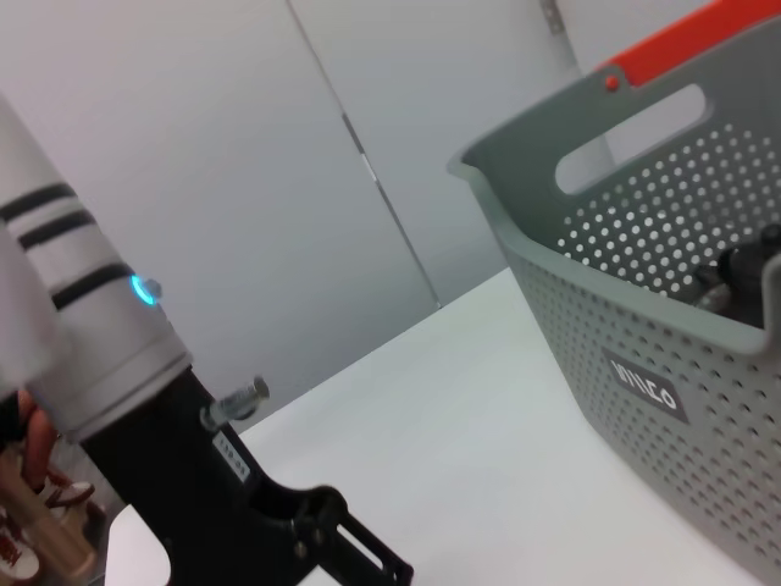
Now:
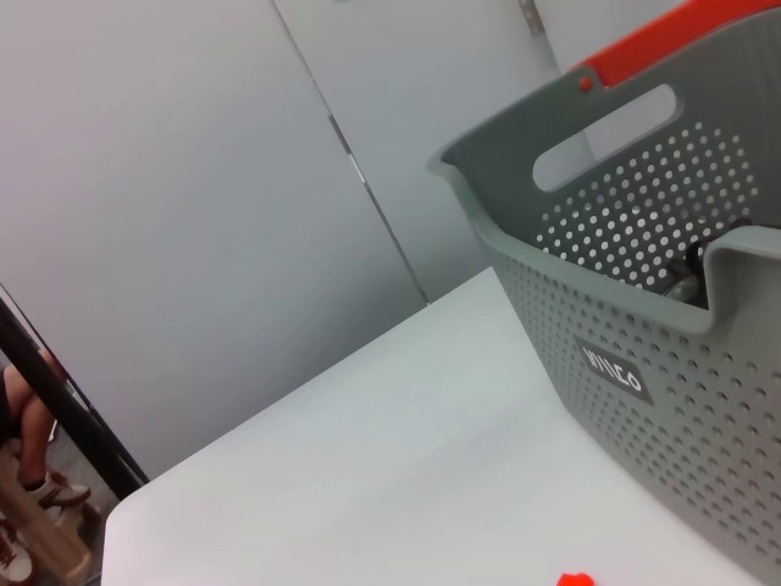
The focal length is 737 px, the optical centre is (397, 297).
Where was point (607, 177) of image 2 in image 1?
[632, 180]
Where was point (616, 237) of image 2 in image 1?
[641, 242]
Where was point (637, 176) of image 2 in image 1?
[664, 179]
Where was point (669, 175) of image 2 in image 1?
[696, 178]
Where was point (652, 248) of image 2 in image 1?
[677, 254]
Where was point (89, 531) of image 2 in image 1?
[94, 530]
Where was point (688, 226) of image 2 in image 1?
[715, 231]
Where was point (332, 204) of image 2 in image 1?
[344, 204]
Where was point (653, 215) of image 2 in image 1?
[679, 220]
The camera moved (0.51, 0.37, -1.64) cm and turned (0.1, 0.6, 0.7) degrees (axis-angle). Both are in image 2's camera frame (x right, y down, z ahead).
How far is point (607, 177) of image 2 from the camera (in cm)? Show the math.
In image 1: (632, 180)
Lens distortion: small
Corrected for the turn = (632, 180) rotated by (-0.1, -0.6, -0.7) degrees = (622, 179)
Shift in x = 622 - 607 = 15 px
Pixels from centre = 622 - 397 = 225 px
Depth = (focal length * move right - pixels from centre * move ahead) / shift = (737 * 0.51 - 225 * (-1.64)) / 15 = (375.87 - (-369)) / 15 = 744.87 / 15 = 49.7 cm
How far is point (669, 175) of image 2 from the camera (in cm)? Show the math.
In image 1: (696, 178)
Lens distortion: small
Corrected for the turn = (696, 178) rotated by (-0.1, -0.6, -0.7) degrees = (686, 176)
Shift in x = 686 - 669 = 17 px
Pixels from centre = 686 - 397 = 289 px
Depth = (focal length * move right - pixels from centre * move ahead) / shift = (737 * 0.51 - 289 * (-1.64)) / 17 = (375.87 - (-473.96)) / 17 = 849.83 / 17 = 50.0 cm
